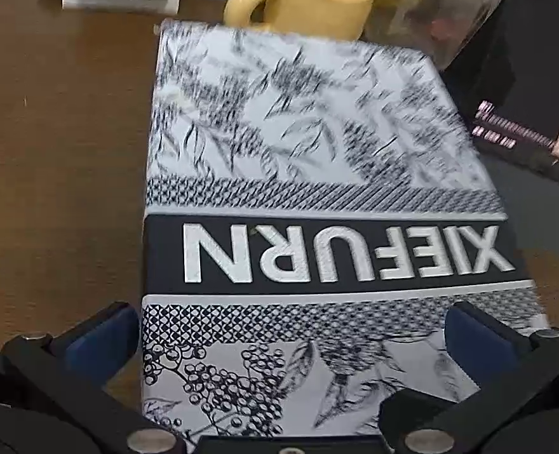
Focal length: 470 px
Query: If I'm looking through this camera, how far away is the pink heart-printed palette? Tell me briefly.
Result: I don't see any pink heart-printed palette in this image.
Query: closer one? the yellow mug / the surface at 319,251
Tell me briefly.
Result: That would be the surface at 319,251.
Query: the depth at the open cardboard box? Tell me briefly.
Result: I'd need a view that shows the open cardboard box, and this one doesn't.
